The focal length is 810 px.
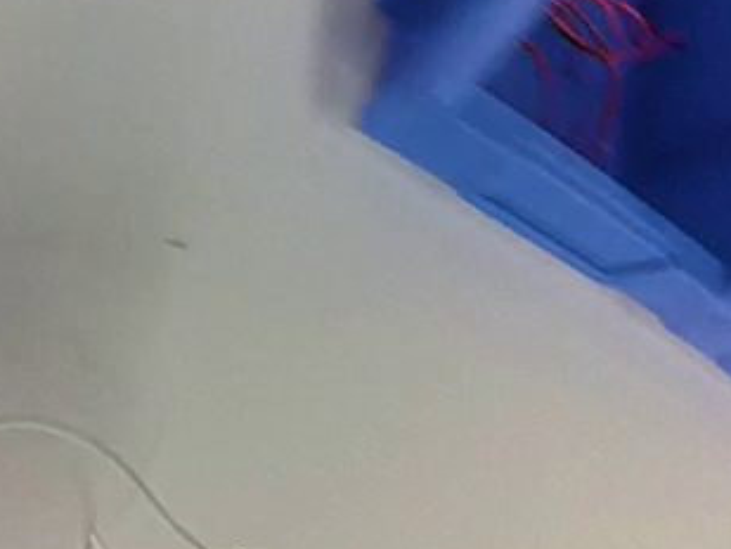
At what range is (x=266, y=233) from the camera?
9.34 inches

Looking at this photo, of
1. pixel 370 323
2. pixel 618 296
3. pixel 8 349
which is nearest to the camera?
pixel 8 349

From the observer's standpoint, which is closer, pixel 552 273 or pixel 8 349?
pixel 8 349

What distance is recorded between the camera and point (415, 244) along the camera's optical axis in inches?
10.52

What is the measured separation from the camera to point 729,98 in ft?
0.972

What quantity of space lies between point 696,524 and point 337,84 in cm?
25.1

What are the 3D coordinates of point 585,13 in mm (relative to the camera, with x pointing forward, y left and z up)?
(330, -98, 110)

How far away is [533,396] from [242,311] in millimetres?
118

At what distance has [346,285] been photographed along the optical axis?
250 millimetres

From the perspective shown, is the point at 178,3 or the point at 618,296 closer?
the point at 178,3

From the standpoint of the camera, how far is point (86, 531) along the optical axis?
0.197 metres

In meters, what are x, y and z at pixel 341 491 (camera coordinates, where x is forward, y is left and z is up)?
(0.241, 0.006, -0.066)

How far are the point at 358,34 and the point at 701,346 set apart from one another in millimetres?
180

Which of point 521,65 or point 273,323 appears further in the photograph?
point 521,65

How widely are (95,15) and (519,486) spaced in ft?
0.692

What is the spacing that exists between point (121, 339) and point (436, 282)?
0.108 meters

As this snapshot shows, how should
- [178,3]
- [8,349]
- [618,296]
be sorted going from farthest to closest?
1. [618,296]
2. [178,3]
3. [8,349]

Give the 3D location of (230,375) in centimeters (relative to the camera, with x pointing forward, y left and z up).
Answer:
(22.6, 3.8, -2.9)

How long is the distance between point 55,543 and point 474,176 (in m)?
0.156

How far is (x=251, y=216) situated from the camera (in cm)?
23.5

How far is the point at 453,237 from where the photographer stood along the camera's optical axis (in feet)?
0.906

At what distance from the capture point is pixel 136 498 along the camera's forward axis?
20.6 cm

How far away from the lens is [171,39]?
0.228 meters
